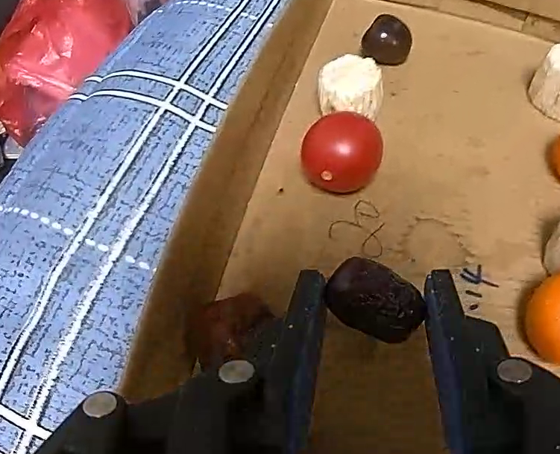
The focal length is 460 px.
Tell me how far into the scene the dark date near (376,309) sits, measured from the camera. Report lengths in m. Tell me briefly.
The dark date near (376,309) appears at a camera distance of 0.125 m.
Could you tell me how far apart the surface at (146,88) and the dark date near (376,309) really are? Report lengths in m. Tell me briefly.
distance from the surface at (146,88) to the dark date near (376,309) is roughly 0.146 m
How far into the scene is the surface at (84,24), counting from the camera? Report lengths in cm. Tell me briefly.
The surface at (84,24) is at a depth of 52.6 cm.
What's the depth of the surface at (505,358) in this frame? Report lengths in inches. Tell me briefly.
Relative to the camera, the surface at (505,358) sits at a depth of 3.1 in.
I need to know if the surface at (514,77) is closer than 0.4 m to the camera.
yes
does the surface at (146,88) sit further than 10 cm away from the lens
yes
